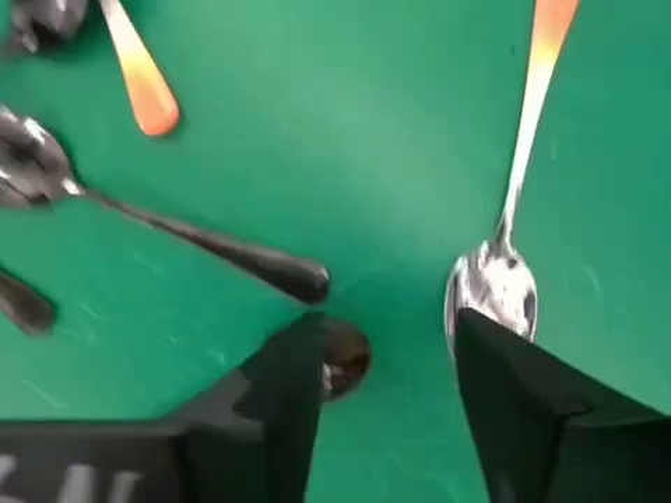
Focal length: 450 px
Aligning the TCP with the orange-handled spoon @ (515, 196) requires a shift to the right.
Moving straight along its axis, the tool tip reaches the level of the dark-handled spoon @ (0, 157) after 8.3 centimetres.
Compared with the jaws, the dark-handled spoon @ (0, 157) is off to the left.
